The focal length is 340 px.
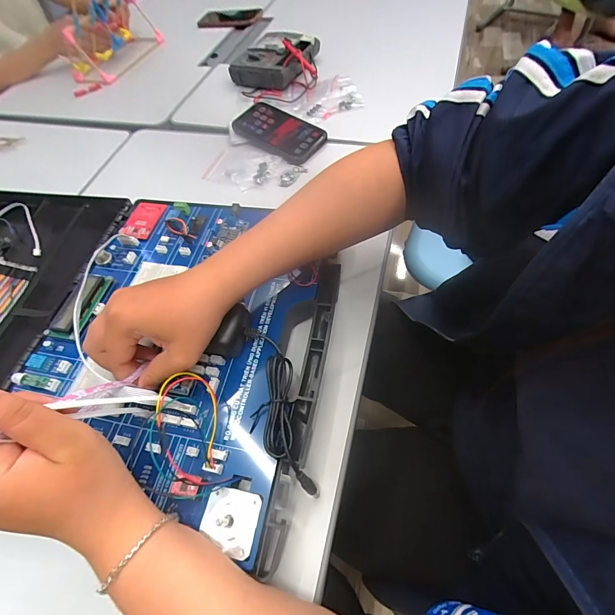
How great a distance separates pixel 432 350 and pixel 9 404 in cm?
43.7

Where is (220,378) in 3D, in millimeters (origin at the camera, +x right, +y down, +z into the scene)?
(-81, 66, 311)

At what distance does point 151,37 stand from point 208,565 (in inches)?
41.59

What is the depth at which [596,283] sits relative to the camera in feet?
0.570

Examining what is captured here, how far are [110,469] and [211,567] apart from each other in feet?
0.295

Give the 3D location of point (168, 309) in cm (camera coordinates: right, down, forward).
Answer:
(-10.5, 0.2, 25.3)

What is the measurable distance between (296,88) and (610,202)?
1.977 ft

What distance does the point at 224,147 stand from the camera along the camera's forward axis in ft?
1.834

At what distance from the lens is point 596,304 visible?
0.177m

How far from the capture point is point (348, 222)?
296mm

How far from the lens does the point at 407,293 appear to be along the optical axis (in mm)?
1126

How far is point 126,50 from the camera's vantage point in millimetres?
762

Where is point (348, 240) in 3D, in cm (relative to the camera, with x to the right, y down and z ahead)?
(3.8, -6.3, 31.4)

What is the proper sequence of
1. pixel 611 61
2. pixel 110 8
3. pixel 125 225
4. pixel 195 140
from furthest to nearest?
pixel 110 8
pixel 195 140
pixel 125 225
pixel 611 61

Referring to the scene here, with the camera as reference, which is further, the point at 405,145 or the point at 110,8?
the point at 110,8

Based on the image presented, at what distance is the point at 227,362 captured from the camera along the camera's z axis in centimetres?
32.0

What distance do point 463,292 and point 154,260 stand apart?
368mm

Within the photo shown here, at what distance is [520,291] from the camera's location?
20.1 cm

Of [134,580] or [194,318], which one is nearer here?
[134,580]

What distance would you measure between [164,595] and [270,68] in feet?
2.371

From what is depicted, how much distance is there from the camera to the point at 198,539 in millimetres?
226

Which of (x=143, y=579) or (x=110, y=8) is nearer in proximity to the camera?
(x=143, y=579)

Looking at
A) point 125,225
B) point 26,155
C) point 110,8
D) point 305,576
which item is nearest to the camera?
point 305,576
